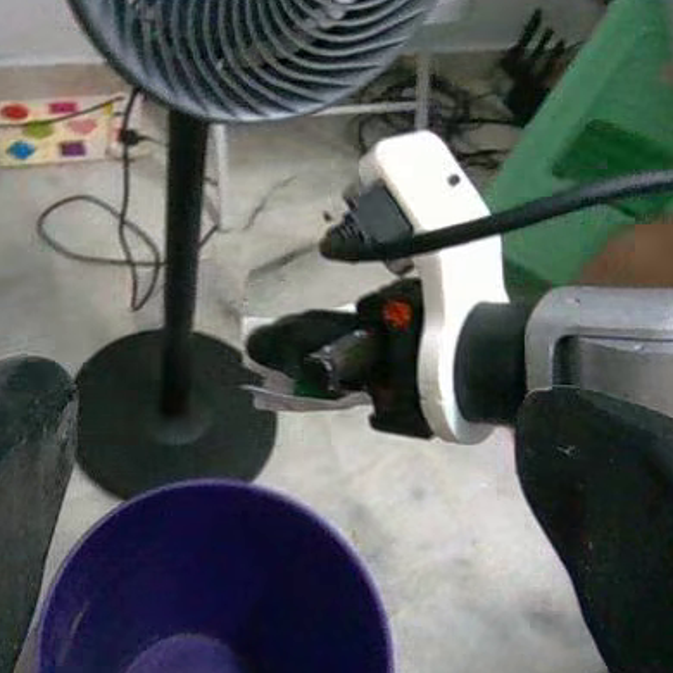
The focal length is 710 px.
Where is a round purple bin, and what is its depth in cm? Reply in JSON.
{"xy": [216, 637], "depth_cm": 77.9}
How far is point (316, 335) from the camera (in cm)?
27.7
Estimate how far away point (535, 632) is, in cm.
86.7
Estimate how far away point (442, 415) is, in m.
0.251
